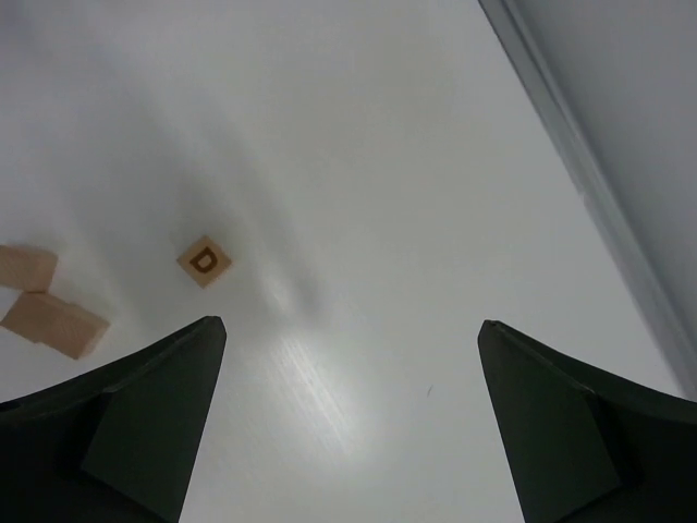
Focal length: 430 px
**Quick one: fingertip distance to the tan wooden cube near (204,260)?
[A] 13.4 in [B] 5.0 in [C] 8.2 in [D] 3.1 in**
C

